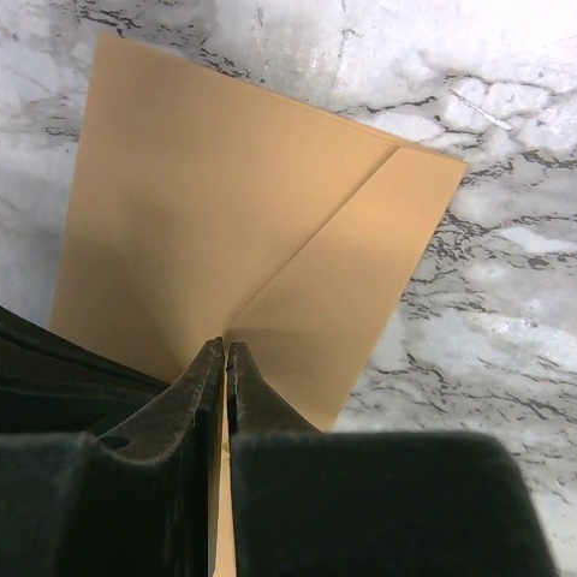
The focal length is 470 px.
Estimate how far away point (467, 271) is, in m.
0.133
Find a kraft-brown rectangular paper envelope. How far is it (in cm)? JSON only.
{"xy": [239, 213], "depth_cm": 14.3}
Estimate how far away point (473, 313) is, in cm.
13.6
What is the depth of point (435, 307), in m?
0.138
